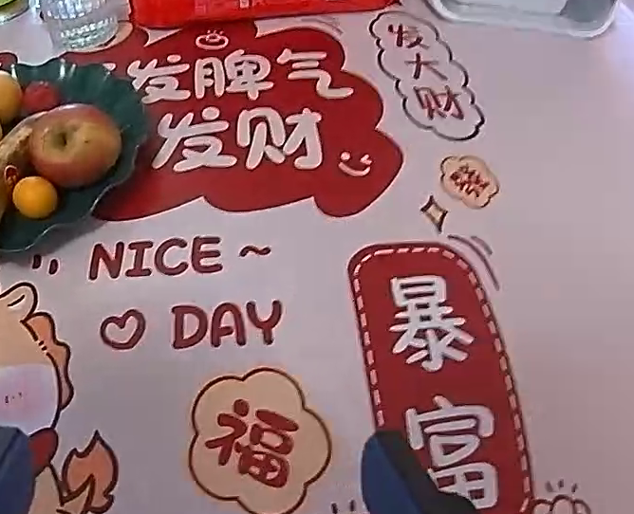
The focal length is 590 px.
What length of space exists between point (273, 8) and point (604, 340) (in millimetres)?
454

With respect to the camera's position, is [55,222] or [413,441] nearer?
[413,441]

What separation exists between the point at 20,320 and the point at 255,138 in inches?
9.35

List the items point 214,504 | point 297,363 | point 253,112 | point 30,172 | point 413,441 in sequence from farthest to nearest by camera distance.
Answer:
1. point 253,112
2. point 30,172
3. point 297,363
4. point 413,441
5. point 214,504

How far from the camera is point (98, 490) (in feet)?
0.945

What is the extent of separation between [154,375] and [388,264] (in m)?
0.175

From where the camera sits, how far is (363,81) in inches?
20.97

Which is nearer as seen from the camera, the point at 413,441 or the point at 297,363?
the point at 413,441

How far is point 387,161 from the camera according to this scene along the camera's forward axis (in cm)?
46.5

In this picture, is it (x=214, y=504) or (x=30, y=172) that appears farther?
(x=30, y=172)

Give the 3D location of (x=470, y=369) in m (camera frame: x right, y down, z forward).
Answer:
(0.099, 0.069, 0.356)

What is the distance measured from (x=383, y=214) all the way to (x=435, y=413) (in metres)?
0.157

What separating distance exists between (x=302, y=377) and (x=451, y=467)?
4.13 inches

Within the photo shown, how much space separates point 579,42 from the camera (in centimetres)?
62.7

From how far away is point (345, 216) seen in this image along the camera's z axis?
42.6cm

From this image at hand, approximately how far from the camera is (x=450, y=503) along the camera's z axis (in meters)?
0.098

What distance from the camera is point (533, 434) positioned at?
13.05 inches

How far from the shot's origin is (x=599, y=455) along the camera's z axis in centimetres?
32.5

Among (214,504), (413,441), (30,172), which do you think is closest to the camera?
(214,504)

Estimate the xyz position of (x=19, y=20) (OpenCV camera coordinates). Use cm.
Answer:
(-34.9, -29.9, 60.0)

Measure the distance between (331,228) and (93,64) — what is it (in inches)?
10.74

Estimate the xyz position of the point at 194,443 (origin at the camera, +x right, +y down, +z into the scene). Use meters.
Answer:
(-0.068, 0.106, 0.312)

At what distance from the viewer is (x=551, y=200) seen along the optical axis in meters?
0.455
